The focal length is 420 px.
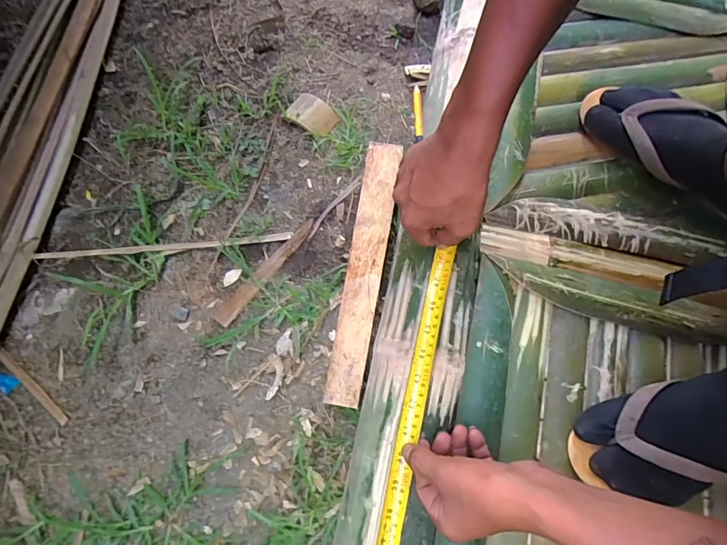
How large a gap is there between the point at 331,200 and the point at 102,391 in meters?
0.387

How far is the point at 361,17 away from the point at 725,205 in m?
0.575

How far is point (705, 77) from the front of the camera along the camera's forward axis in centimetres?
57.6

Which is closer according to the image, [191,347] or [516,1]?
[516,1]

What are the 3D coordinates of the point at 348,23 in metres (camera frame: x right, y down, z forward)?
(-0.024, -0.402, 0.682)

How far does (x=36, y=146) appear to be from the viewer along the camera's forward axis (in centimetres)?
58.3

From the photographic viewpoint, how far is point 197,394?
0.532 meters

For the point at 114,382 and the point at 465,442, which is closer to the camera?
the point at 465,442

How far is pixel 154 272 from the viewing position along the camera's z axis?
56.1 cm

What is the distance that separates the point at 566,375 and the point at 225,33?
2.284 ft

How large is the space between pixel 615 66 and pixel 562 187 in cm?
21.0

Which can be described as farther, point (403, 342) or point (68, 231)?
point (68, 231)

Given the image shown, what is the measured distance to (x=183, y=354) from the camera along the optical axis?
1.782 ft

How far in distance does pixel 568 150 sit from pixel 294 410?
18.72 inches

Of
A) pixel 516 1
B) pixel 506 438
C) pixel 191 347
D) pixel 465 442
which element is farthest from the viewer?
pixel 191 347

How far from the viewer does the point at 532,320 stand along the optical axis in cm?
47.2

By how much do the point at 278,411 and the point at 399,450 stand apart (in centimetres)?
18.3

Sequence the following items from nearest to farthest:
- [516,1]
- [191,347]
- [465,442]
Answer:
[516,1], [465,442], [191,347]

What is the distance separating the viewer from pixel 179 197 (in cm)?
61.2

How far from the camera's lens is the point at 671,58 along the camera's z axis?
588mm

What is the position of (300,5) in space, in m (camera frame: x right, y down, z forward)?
(-0.102, -0.431, 0.682)

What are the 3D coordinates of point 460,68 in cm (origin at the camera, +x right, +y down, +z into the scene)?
(12.3, -26.1, 54.1)

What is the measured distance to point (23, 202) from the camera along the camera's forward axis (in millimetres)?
574
